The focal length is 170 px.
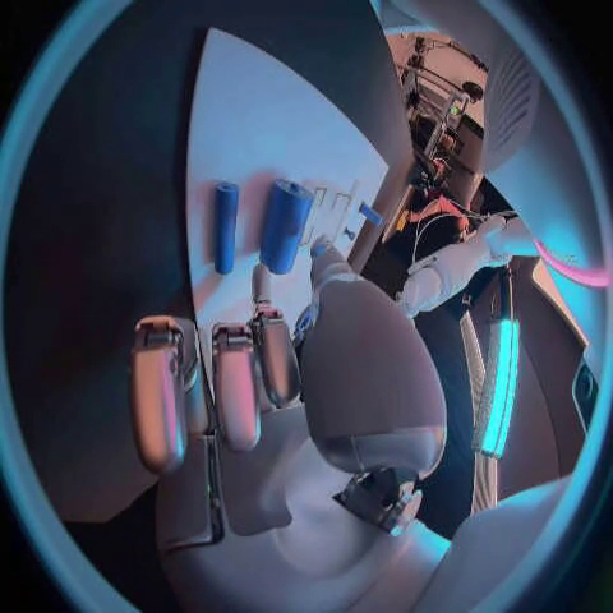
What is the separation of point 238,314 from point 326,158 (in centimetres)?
16.4

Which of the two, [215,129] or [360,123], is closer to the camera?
[215,129]

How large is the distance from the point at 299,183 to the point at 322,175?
0.036 metres

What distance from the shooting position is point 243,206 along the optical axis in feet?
0.378

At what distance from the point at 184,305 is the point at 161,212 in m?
0.066

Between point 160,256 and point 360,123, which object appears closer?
point 160,256

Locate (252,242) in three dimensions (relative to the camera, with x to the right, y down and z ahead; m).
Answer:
(-0.044, -0.044, 0.143)

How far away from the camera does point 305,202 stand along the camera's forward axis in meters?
0.117

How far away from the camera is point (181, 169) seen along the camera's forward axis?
70mm

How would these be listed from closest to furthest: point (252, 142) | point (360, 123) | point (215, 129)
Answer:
point (215, 129) < point (252, 142) < point (360, 123)

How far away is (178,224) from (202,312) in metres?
0.069

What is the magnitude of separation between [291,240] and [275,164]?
0.050m

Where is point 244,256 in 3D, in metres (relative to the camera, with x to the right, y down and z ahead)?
(-0.051, -0.034, 0.145)

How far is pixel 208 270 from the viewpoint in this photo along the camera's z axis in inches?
4.75

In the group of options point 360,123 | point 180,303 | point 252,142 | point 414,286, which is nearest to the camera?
point 252,142

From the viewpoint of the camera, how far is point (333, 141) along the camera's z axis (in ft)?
0.475

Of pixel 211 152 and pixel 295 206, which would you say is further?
pixel 295 206

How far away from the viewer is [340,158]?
0.170m

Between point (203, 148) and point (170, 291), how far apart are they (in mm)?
81

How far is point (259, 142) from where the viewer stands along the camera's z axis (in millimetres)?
94

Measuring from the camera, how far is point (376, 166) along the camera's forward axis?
255 millimetres

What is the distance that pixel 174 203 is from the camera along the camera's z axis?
3.03 inches

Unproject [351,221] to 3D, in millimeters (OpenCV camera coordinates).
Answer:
(90, -122, 295)
